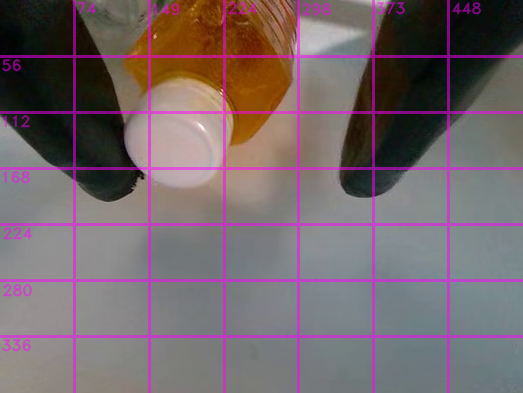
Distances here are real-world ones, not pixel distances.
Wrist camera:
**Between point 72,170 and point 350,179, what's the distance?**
Close to 0.069 m.

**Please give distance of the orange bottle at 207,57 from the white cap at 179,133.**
About 0.026 m.

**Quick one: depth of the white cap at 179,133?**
The white cap at 179,133 sits about 0.080 m away.

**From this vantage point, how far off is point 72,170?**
It's about 0.077 m away.

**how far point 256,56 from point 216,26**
Around 0.014 m, point to point.

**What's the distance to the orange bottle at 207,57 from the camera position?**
Its depth is about 0.090 m.

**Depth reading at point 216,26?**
Around 0.091 m.

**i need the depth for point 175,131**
0.080 m or so.

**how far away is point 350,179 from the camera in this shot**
Roughly 0.087 m.

